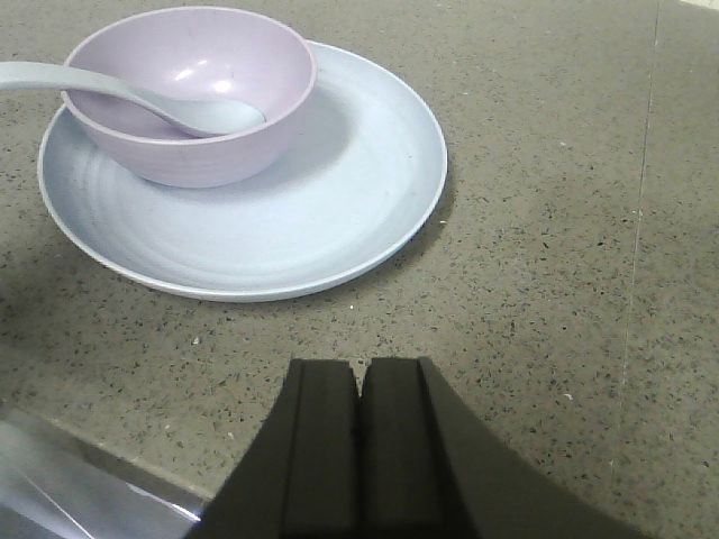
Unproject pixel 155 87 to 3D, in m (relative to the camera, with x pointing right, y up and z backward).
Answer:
(-0.129, 0.104, -0.354)

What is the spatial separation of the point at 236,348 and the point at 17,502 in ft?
0.333

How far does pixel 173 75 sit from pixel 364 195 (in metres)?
0.150

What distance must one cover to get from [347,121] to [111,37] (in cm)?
14.7

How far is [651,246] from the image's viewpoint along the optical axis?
328 millimetres

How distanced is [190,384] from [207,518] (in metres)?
0.191

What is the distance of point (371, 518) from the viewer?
7.0 centimetres

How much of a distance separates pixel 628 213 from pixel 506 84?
144 mm

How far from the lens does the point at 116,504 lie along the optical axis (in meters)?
0.221

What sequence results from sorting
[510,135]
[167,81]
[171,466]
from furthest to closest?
[510,135] > [167,81] > [171,466]

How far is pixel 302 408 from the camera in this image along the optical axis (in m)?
0.090

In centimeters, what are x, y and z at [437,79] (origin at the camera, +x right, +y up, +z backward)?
(6.0, 13.1, -42.6)

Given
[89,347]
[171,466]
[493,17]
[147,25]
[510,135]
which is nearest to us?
[171,466]

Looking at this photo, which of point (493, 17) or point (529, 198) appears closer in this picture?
point (529, 198)

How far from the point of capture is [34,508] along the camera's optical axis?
0.714 ft

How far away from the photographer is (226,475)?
0.735 ft

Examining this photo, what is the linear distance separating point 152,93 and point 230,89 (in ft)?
0.201

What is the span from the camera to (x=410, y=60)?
44.1 cm

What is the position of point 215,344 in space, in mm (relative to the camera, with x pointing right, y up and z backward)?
(-67, -44, -260)

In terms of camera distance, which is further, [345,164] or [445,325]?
[345,164]

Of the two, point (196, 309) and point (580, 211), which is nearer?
point (196, 309)

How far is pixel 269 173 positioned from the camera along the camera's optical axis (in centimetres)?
33.2

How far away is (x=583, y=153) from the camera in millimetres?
381
